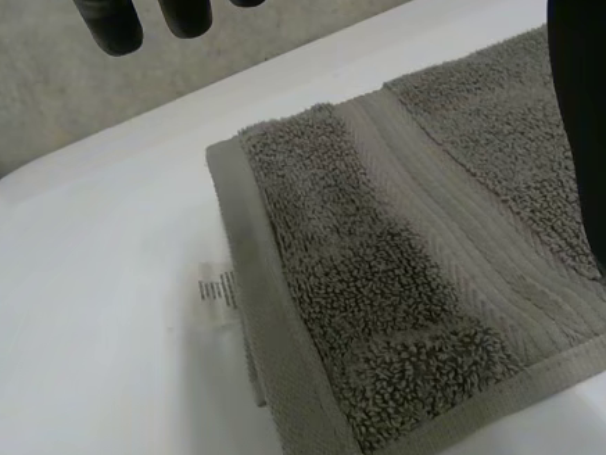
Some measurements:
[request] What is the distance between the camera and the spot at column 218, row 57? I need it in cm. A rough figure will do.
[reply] 63 centimeters
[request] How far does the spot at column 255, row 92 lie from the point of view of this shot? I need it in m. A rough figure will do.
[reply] 0.52 meters
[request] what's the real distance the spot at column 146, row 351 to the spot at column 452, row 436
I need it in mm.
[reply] 136 millimeters
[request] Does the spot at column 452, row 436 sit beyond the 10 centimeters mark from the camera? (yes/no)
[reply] Yes
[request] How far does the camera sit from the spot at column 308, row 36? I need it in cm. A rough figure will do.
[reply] 63 centimeters
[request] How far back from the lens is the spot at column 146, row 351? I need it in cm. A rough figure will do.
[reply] 23 centimeters
